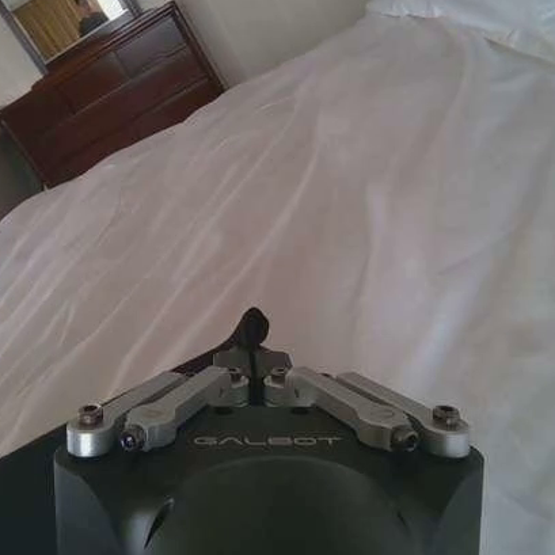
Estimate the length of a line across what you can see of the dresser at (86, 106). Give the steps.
Actual span ~ 114.3 cm
Opposite edges: (16, 143), (200, 47)
Span in pixels = sqrt((200 - 16)**2 + (143 - 47)**2) = 208 px
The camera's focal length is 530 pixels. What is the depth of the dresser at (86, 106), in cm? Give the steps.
Depth = focal length * actual span / span in pixels = 530 * 114.3 / 208 = 291.2 cm
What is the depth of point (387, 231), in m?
0.459
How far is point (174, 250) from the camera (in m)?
0.668
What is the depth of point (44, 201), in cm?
137.4
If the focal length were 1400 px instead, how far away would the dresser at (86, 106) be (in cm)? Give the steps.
Depth = focal length * actual span / span in pixels = 1400 * 114.3 / 208 = 769.3 cm
